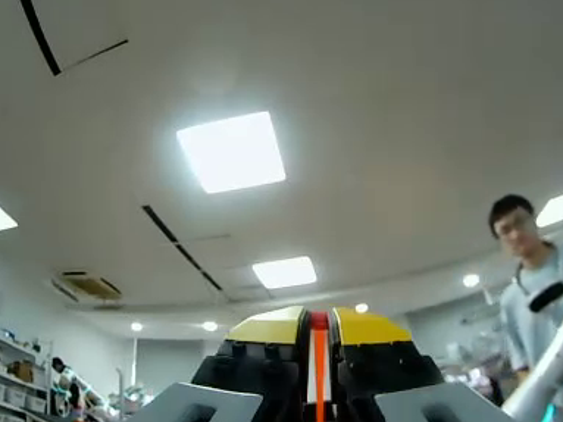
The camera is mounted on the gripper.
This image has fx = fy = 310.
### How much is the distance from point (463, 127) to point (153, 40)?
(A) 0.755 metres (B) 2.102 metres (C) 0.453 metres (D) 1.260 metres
(B) 2.102 metres

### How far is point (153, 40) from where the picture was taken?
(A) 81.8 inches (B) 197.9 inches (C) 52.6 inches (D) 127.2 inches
(C) 52.6 inches

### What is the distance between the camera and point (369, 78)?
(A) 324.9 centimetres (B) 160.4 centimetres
(B) 160.4 centimetres

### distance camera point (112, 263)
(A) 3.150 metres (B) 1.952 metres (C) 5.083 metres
(A) 3.150 metres

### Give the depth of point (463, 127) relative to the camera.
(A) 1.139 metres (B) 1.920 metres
(B) 1.920 metres

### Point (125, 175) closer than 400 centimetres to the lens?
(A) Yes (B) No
(A) Yes

